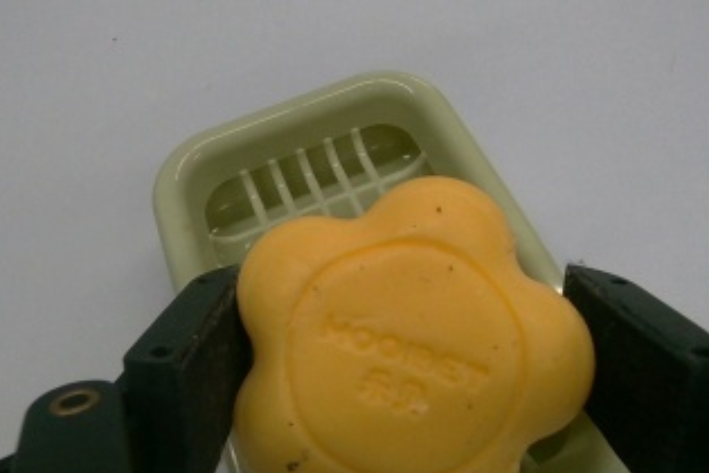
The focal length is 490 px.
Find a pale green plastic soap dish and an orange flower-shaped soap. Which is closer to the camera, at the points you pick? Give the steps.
Pale green plastic soap dish: pixel (311, 156), depth ≈ 14.4 cm
Orange flower-shaped soap: pixel (422, 370), depth ≈ 7.1 cm
Compare the depths: 7.1 < 14.4
Closer to the camera: orange flower-shaped soap
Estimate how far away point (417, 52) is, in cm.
18.3
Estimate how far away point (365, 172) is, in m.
0.145
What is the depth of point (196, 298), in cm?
8.2
